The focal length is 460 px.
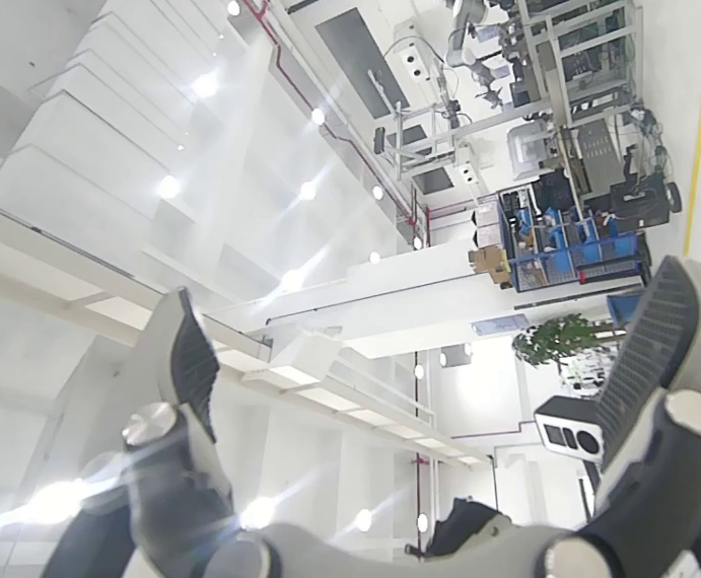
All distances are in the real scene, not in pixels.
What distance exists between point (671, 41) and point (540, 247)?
2790 millimetres

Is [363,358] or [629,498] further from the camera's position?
[363,358]

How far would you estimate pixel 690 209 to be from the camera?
2.931 meters

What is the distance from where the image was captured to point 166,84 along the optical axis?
4956 mm

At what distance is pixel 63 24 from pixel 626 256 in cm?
630.8

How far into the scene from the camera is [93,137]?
14.706ft

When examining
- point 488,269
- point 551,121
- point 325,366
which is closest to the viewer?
point 551,121

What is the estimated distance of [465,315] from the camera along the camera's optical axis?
5727 millimetres

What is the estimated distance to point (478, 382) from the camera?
750.2 centimetres

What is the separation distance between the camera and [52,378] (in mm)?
4455

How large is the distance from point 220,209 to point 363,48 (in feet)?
11.066

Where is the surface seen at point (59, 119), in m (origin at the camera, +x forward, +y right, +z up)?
(4.297, -2.512, 1.525)

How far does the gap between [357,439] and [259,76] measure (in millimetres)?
5554

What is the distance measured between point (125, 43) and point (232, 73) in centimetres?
155.9

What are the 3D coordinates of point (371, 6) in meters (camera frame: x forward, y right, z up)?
(6.075, 0.325, 4.001)

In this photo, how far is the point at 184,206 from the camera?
524.3cm

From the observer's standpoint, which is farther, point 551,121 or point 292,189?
point 292,189

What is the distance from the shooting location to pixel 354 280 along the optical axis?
22.023 ft

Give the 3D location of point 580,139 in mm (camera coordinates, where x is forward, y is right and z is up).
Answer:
(3875, 2178, 1414)

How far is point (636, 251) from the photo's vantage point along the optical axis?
15.223 feet

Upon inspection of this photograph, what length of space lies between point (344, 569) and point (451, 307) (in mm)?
5956

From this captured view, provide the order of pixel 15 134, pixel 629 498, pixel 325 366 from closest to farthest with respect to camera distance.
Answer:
pixel 629 498, pixel 15 134, pixel 325 366

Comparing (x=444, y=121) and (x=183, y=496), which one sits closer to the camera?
(x=183, y=496)
